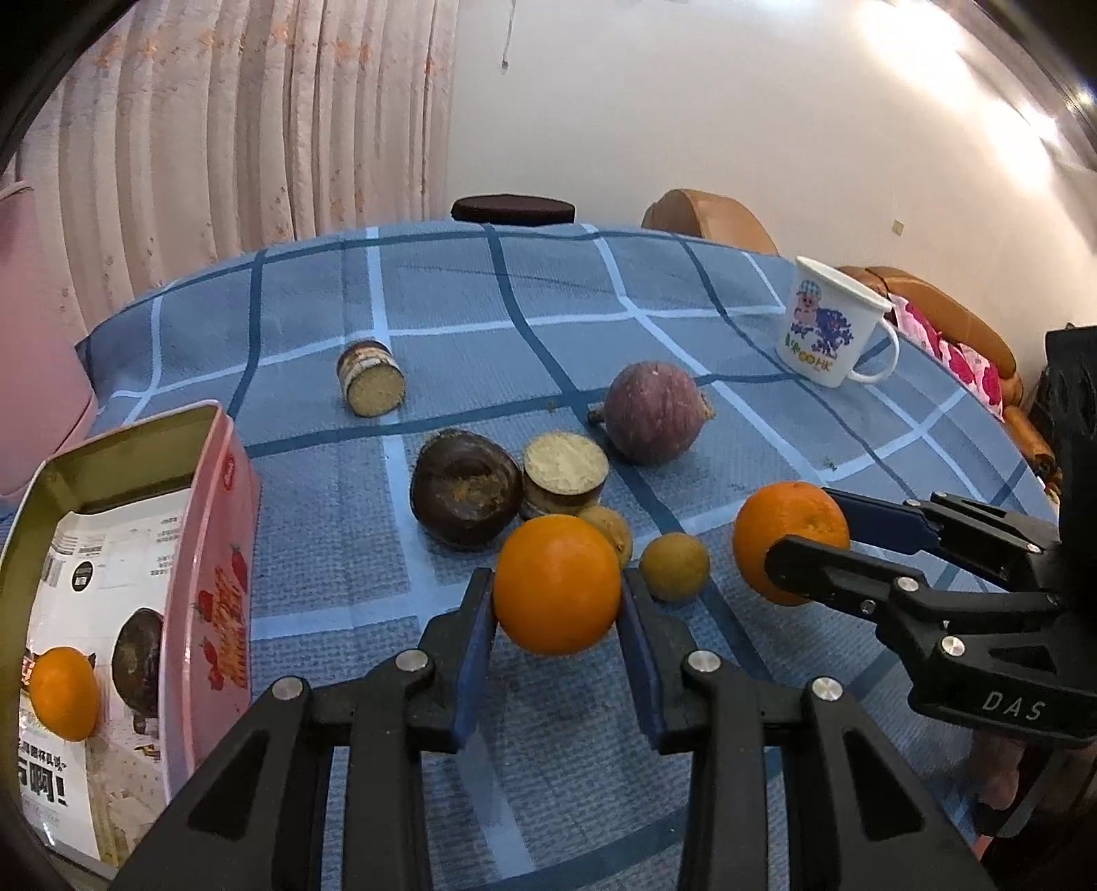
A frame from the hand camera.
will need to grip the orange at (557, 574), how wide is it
3 centimetres.
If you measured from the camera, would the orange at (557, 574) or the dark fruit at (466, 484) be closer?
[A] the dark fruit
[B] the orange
B
